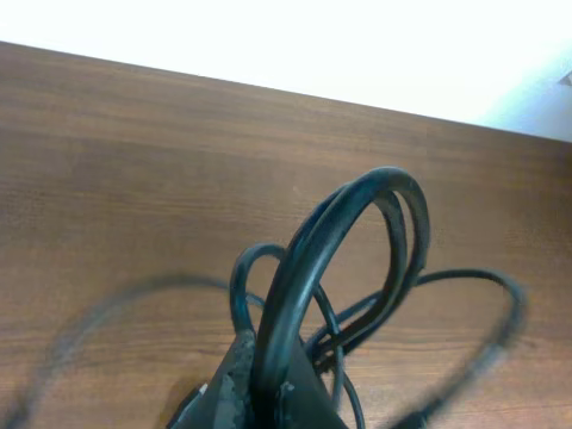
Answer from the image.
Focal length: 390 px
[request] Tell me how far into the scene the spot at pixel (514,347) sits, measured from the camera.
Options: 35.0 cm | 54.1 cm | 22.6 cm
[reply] 54.1 cm
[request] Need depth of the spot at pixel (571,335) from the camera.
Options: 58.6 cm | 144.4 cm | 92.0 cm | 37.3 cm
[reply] 58.6 cm
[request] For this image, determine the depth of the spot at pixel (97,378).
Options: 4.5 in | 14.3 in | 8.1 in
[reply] 14.3 in
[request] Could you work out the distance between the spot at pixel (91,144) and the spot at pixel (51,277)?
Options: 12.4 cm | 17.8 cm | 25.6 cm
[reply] 17.8 cm
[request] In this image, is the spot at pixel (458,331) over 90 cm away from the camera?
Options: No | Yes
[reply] No
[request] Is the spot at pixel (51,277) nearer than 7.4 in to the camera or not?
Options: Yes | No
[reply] No
